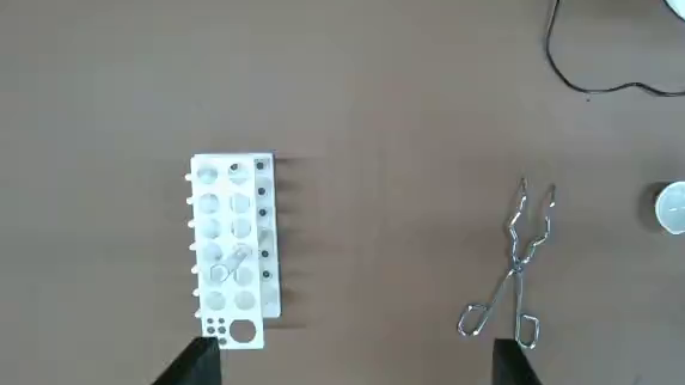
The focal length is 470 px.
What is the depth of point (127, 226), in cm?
60.9
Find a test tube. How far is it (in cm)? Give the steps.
Location: (221, 270)
Edge pixels: (211, 280), (246, 245)
Span in pixels = √((246 - 211)² + (280 - 245)²) = 49 px
True span ≈ 5.7 cm
Distance = focal length · true span / span in pixels = 470 · 5.7 / 49 = 54.7 cm
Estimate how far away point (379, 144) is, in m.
0.596
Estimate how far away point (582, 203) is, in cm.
61.0
